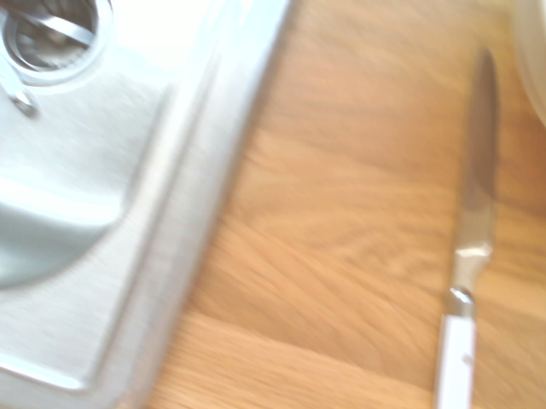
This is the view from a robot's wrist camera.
The spot at (131, 310) has a depth from the camera of 25 centimetres.
The distance from the spot at (374, 44) to the spot at (89, 367) is 21 centimetres.
The distance from the camera to the spot at (89, 367) is 25 centimetres.
Relative to the camera, the spot at (223, 216) sits at a depth of 26 centimetres.
